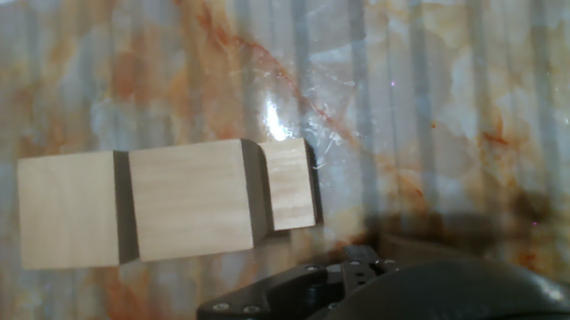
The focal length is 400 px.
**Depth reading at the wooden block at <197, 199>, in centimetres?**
About 20.9 centimetres.

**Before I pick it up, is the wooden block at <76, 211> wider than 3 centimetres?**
Yes.

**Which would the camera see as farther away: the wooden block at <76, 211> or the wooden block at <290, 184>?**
The wooden block at <290, 184>.

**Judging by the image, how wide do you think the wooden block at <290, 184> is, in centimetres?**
About 2.7 centimetres.

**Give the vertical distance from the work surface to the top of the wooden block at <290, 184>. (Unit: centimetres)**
About 5.9 centimetres.

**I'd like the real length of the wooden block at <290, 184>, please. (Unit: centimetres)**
About 5.6 centimetres.

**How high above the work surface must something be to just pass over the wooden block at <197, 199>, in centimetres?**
About 11.6 centimetres.

